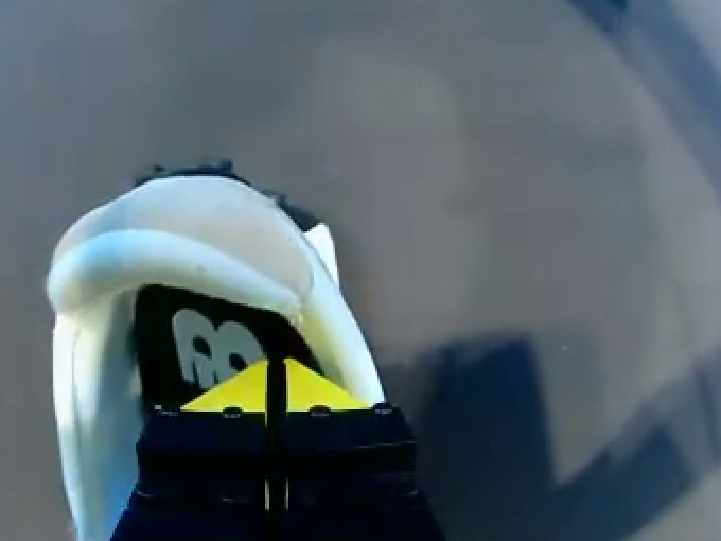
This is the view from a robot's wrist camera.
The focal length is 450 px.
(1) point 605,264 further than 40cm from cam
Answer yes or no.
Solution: no
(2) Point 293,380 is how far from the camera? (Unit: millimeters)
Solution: about 104mm
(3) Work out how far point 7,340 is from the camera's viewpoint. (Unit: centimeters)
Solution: about 16.4cm
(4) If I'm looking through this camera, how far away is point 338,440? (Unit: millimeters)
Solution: about 83mm
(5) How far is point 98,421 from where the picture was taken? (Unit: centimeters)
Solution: about 9.7cm
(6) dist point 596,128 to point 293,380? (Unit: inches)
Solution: about 8.6in
